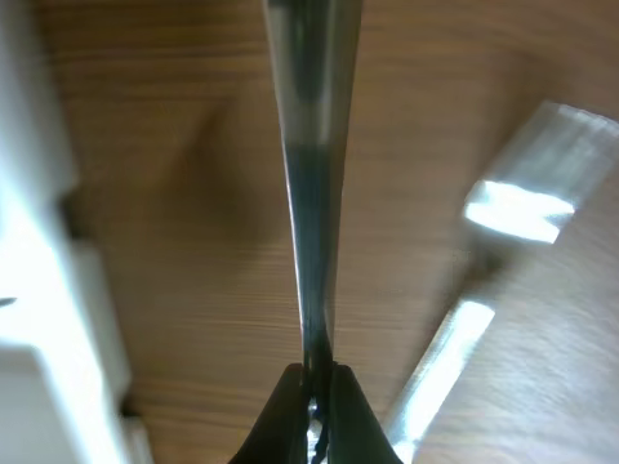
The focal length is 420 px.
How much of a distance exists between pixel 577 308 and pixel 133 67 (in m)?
0.19

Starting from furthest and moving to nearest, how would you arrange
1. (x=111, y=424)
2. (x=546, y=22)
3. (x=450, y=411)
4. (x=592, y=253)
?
1. (x=111, y=424)
2. (x=450, y=411)
3. (x=592, y=253)
4. (x=546, y=22)

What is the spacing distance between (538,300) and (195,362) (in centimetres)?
15.6

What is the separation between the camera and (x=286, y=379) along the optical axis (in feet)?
0.27

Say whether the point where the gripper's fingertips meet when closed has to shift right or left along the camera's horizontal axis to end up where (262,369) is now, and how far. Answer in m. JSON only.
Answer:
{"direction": "left", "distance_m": 0.024}

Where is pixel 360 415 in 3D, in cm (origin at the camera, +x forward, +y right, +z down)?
(6.8, 0.8, 3.0)

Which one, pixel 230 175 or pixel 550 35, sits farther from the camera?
pixel 230 175

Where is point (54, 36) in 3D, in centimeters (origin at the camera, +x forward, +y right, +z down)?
(15.9, -9.7, -7.4)

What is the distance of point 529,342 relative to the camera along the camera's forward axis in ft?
0.56

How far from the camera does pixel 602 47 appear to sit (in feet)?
0.42

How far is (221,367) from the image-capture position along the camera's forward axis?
0.20 metres

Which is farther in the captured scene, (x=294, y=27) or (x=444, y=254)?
(x=444, y=254)

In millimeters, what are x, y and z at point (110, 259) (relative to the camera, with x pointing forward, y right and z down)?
(192, -91, 13)

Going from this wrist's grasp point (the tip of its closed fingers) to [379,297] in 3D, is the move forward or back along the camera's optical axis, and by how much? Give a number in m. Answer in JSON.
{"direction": "forward", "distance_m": 0.079}

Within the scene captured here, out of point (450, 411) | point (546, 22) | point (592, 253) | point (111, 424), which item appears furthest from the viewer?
point (111, 424)

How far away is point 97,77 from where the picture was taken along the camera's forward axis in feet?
0.53

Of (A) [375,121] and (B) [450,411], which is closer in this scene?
(A) [375,121]

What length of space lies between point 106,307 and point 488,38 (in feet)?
0.64

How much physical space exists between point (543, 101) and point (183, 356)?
18.7cm

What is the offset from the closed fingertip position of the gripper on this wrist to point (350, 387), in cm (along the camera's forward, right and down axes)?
(-1.7, 0.6, -0.5)

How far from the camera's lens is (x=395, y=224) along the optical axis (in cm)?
16.2

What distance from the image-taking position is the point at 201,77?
0.15 meters

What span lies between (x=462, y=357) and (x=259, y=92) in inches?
5.37

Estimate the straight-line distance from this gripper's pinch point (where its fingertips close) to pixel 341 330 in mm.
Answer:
90

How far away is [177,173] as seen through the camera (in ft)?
0.56

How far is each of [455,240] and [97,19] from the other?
0.16 metres

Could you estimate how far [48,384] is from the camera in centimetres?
21.3
